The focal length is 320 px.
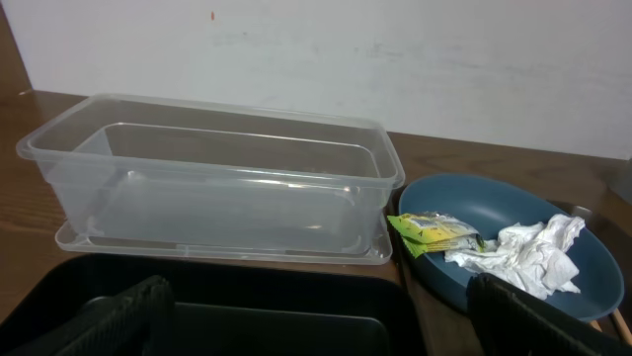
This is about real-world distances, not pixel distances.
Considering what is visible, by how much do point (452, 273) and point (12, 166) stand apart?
0.54 meters

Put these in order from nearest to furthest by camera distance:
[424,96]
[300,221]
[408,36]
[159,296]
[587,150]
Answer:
[159,296] → [300,221] → [408,36] → [424,96] → [587,150]

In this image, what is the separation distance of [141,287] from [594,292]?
14.18 inches

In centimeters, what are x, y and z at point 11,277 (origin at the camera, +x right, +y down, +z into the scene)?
(-26.3, 8.5, 27.3)

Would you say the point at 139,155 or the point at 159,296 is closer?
the point at 159,296

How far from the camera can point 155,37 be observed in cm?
54.0

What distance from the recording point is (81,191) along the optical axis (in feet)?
0.90

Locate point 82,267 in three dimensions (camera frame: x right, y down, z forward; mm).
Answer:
(-183, 69, 246)

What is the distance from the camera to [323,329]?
26.0cm

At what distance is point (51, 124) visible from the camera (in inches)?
11.18

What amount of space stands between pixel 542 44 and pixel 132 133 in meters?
0.63

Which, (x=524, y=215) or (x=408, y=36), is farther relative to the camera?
(x=408, y=36)

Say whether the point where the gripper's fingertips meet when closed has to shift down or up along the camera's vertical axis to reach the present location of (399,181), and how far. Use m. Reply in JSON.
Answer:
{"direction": "up", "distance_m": 0.031}

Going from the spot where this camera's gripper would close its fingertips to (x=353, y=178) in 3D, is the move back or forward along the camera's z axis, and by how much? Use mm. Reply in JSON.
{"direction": "forward", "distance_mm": 174}

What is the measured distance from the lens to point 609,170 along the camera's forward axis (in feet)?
1.90

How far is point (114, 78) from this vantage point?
57.9 centimetres

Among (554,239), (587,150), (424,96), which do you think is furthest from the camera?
(587,150)

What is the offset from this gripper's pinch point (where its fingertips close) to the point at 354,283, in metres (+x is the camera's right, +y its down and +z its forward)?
(0.030, 0.051, 0.166)

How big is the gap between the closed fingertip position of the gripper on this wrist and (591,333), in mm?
63

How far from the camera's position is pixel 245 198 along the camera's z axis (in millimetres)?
283

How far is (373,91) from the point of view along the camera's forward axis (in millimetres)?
575

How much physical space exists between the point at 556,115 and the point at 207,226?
632mm

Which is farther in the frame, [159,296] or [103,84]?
[103,84]

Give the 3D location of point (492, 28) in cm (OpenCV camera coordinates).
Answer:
(28.3, -24.4, 51.6)

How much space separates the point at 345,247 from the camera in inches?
13.01

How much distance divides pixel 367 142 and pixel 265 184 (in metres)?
0.15

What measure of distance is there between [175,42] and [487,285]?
1.973 ft
